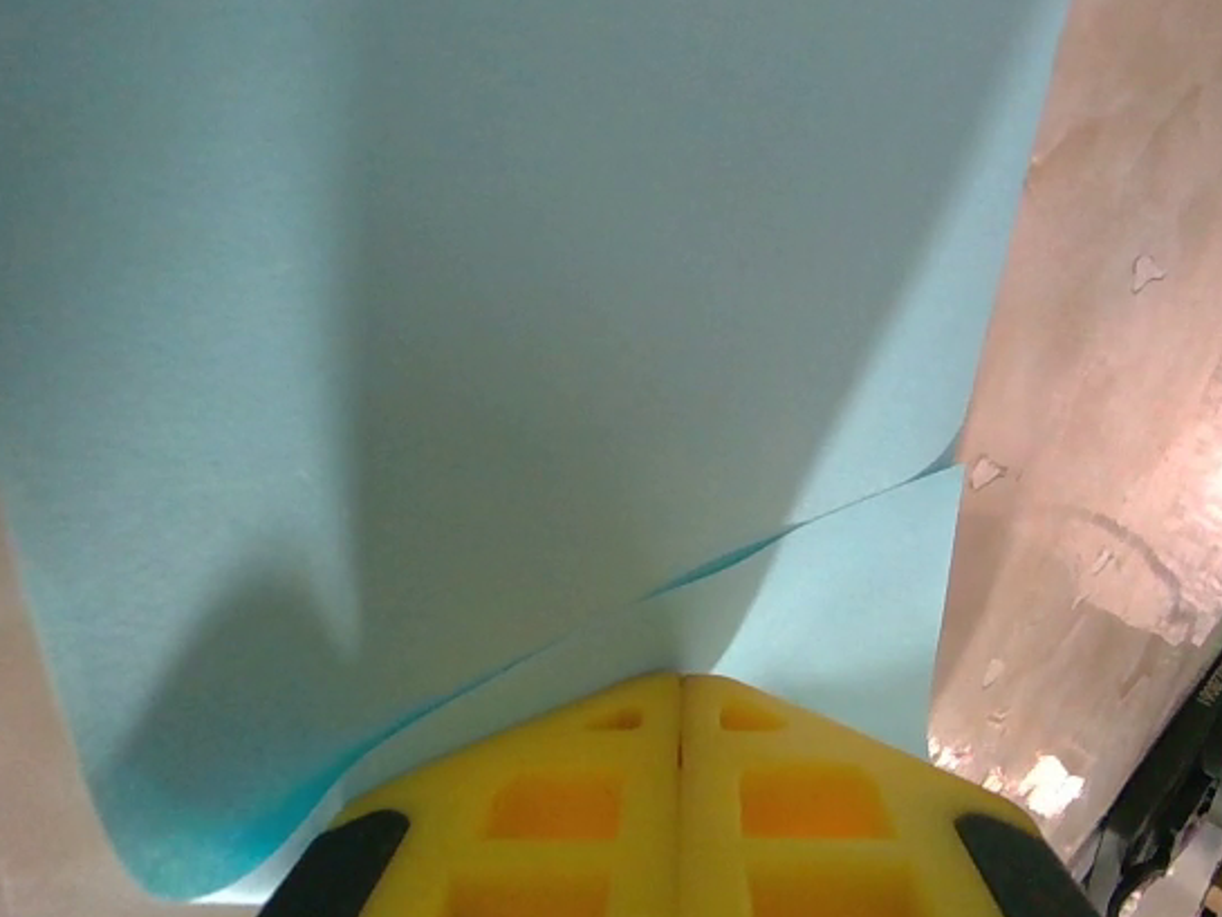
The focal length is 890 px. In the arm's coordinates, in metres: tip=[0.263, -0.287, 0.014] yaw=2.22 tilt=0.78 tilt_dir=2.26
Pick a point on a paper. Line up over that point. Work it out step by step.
Paper: at (530, 256)
Going straight down, the gripper lands at: (668, 711)
Gap right in the image ~ -0.014 m
Gap up in the image ~ 0.052 m
Image right, in the arm's axes = (cos(yaw), sin(yaw)) = (cos(2.22), sin(2.22)) = (-0.605, 0.797)
Image up, in the arm's axes = (-sin(yaw), cos(yaw)) = (-0.797, -0.605)
Move = gap right * image right + gap up * image up = -0.014 * (-0.605, 0.797) + 0.052 * (-0.797, -0.605) = (-0.033, -0.043) m
New position = tip + move = (0.263, -0.287) + (-0.033, -0.043) = (0.230, -0.330) m
Length of the move = sqrt((-0.033)**2 + (-0.043)**2) = 0.054 m
Lined up before the move (within 0.02 m)? 0.054 >= 0.02, so no
